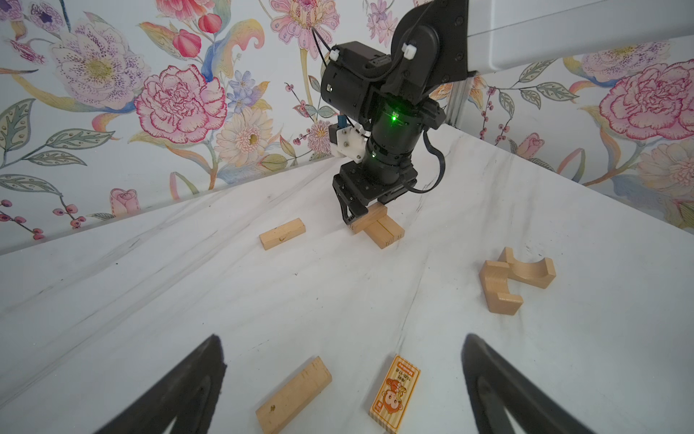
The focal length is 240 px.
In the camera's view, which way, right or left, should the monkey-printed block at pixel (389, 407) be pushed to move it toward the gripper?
left
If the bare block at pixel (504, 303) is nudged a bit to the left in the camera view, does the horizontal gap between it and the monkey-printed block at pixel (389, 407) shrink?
yes
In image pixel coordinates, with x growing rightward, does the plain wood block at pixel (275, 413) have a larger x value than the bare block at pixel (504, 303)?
no
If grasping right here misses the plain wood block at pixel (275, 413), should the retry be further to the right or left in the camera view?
left
